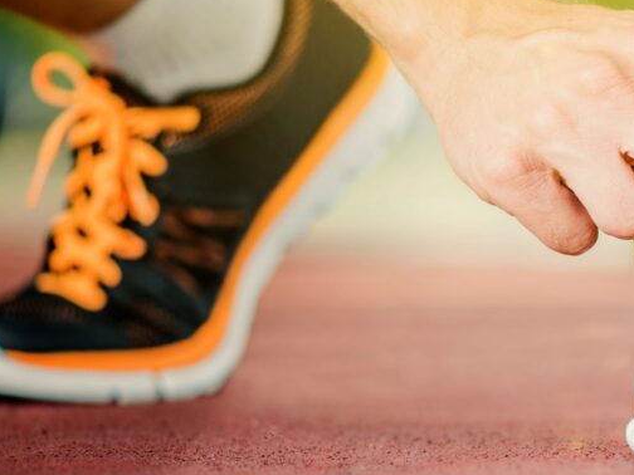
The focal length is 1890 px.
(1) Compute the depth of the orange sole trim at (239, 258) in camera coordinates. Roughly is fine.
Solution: 79 cm or so.
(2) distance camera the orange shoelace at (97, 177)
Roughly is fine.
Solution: The depth is 76 cm.
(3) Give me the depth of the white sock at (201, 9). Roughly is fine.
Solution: Looks like 77 cm.
